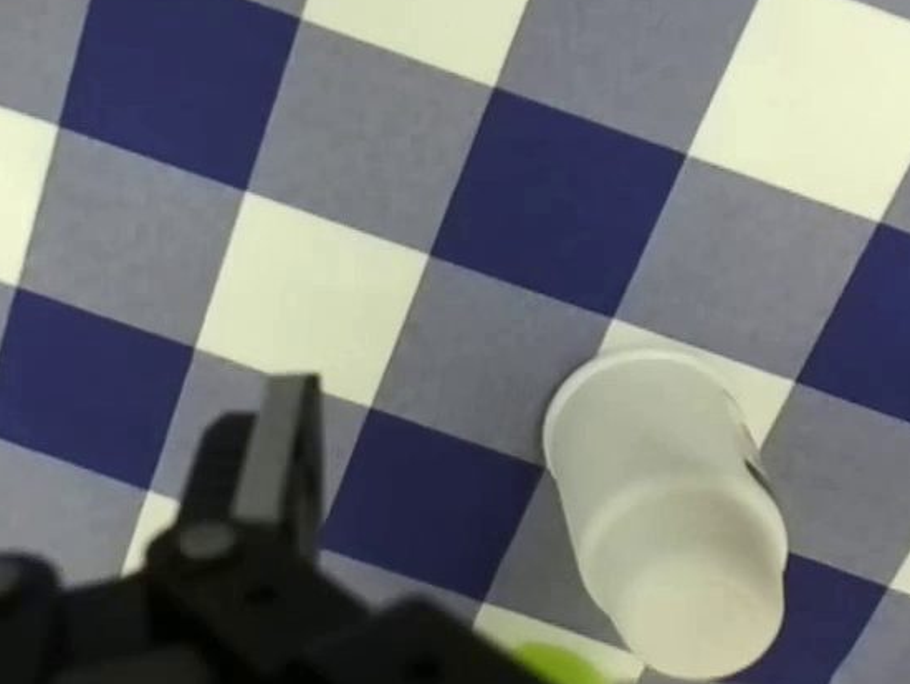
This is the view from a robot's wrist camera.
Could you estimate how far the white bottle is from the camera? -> 22.5 centimetres
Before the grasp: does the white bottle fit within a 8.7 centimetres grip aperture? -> yes
